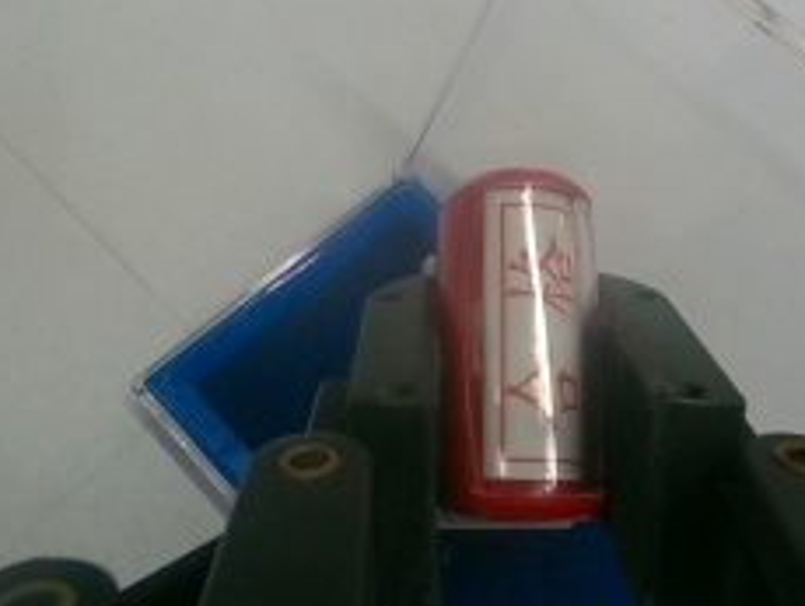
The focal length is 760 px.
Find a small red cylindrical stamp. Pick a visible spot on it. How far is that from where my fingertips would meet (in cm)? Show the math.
Where the fingertips would meet: pixel (503, 341), depth ≈ 11.2 cm
Small red cylindrical stamp: pixel (519, 274), depth ≈ 9.6 cm
Forward = object depth - fingertip depth = 9.6 - 11.2 = -1.6 cm
Right of the fingertips ≈ 0.1 cm
Down from the fingertips ≈ -0.9 cm
Total distance = sqrt(forward^2 + right^2 + down^2) = sqrt((-1.6)^2 + 0.1^2 + (-0.9)^2) = 1.8 cm
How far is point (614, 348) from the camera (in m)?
0.088
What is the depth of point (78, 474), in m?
0.176
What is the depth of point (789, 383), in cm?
20.7
